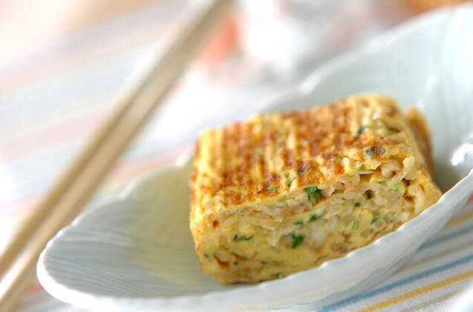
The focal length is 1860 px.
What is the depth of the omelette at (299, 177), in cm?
57.0
